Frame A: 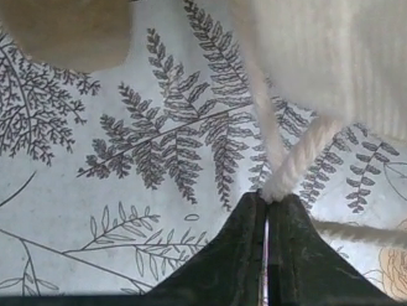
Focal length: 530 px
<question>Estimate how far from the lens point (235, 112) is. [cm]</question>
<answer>Approximately 19.1 centimetres</answer>
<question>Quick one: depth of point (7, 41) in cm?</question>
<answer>Approximately 17.8 centimetres</answer>
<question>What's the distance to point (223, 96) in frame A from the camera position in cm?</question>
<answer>Approximately 18.9 centimetres</answer>
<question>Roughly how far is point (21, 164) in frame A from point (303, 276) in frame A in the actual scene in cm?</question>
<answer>Approximately 12.5 centimetres</answer>
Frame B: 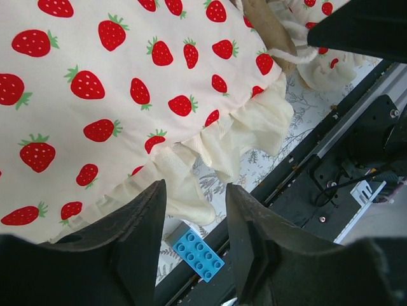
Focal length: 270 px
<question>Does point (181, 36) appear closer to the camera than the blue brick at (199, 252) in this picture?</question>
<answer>Yep</answer>
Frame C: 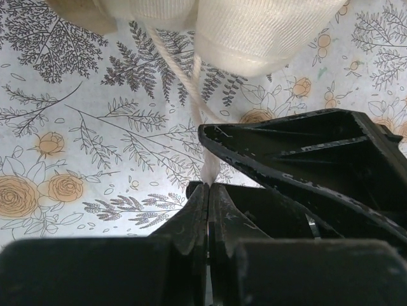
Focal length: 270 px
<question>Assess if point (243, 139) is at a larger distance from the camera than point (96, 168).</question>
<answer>Nope</answer>
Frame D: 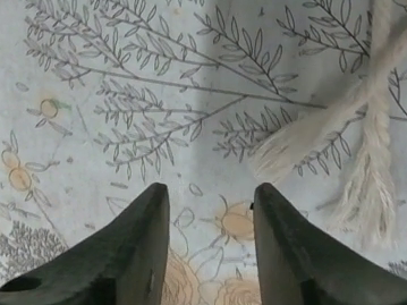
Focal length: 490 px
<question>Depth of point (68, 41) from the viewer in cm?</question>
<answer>Approximately 18.6 centimetres</answer>
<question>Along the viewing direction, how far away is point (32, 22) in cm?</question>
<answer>Approximately 18.8 centimetres</answer>
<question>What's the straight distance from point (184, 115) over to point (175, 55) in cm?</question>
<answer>Approximately 2.2 centimetres</answer>
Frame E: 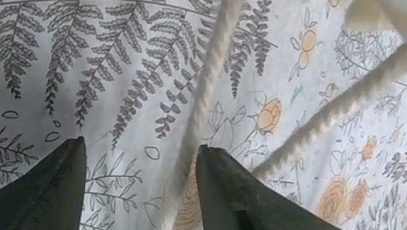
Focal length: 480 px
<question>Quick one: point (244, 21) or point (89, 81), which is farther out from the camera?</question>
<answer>Point (244, 21)</answer>
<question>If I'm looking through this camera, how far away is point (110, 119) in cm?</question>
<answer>Approximately 16.1 centimetres</answer>
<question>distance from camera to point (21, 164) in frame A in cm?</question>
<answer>Approximately 18.3 centimetres</answer>
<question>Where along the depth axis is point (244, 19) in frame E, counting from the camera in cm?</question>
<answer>Approximately 20.2 centimetres</answer>
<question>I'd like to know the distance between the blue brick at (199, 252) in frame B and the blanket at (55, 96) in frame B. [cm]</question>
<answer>Approximately 24.7 centimetres</answer>
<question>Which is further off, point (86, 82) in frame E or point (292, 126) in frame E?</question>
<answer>Point (292, 126) in frame E</answer>
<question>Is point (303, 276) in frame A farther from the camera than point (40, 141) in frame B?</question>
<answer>Nope</answer>
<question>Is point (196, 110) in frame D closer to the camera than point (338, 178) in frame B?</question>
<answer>Yep</answer>
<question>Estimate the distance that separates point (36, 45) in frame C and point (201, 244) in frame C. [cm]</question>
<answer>Approximately 19.8 centimetres</answer>
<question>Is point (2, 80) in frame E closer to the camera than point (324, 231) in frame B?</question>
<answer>Yep</answer>
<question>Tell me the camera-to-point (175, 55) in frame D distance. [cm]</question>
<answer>Approximately 17.2 centimetres</answer>
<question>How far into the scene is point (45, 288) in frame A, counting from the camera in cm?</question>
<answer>Approximately 18.9 centimetres</answer>
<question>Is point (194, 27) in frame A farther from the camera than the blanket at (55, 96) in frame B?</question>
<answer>Yep</answer>
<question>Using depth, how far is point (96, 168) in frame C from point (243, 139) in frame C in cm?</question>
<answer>Approximately 15.1 centimetres</answer>
